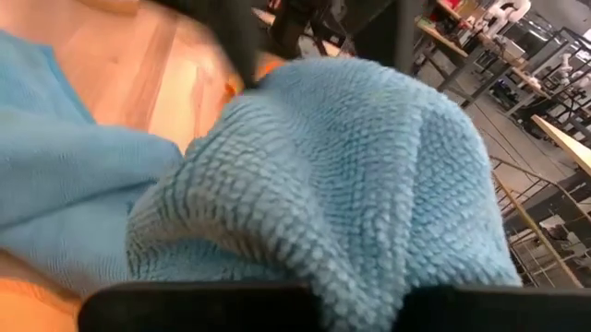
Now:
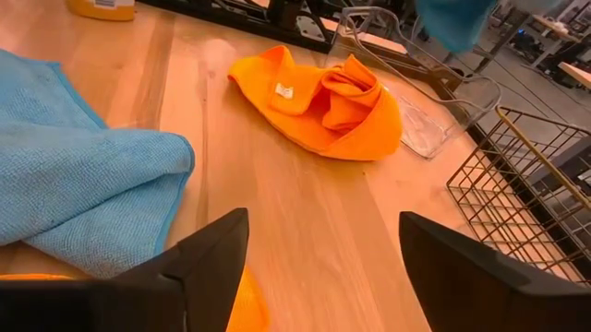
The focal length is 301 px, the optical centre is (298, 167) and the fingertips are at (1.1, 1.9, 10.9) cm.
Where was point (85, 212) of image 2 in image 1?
[58, 210]
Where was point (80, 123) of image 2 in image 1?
[65, 113]
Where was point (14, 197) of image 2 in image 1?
out of view
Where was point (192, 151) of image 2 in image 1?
[181, 158]
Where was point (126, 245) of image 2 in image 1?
[100, 253]
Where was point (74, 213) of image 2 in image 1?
[46, 209]
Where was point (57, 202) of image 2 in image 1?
[29, 196]
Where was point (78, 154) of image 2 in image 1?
[60, 148]
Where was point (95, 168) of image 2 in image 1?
[77, 165]
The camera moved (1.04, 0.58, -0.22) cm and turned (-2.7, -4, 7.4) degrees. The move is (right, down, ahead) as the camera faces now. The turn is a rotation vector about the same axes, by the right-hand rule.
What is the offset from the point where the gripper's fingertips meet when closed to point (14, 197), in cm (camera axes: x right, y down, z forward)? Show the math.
Match in image 1: out of view, so can't triangulate
Depth by eye ~ 17.2 cm
Right of the camera ~ -16.5 cm
Down from the camera ~ 1.8 cm
Offset = (right, down, depth) - fingertips = (-16.5, 1.8, 17.2) - (1.1, 1.9, 10.9) = (-17.6, -0.1, 6.3) cm
If I closed now, would that point be between the fingertips? no
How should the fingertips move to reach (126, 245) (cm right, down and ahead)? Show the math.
Match in image 1: (100, 253)
Lens distortion: small
Corrected for the turn = (100, 253) rotated by (2.7, 4, -7.4) degrees = (142, 257)
Parallax in x = 142 - 126 = 16 px
Pixels from centre = 142 - 298 = -156 px
Depth = (focal length * move right - pixels from centre * move ahead) / parallax = (301 * 1.04 - (-156) * (-0.22)) / 16 = (313.04 - 34.32) / 16 = 278.72 / 16 = 17.4 cm
Right of the camera = (x - centre x) * depth / focal length = (126 - 298) * 17.4 / 301 = -9.9 cm
Down from the camera = (y - centre y) * depth / focal length = (245 - 167) * 17.4 / 301 = 4.5 cm
Offset = (right, down, depth) - fingertips = (-9.9, 4.5, 17.4) - (1.1, 1.9, 10.9) = (-11.0, 2.6, 6.5) cm
If I closed now, would that point be between the fingertips? no
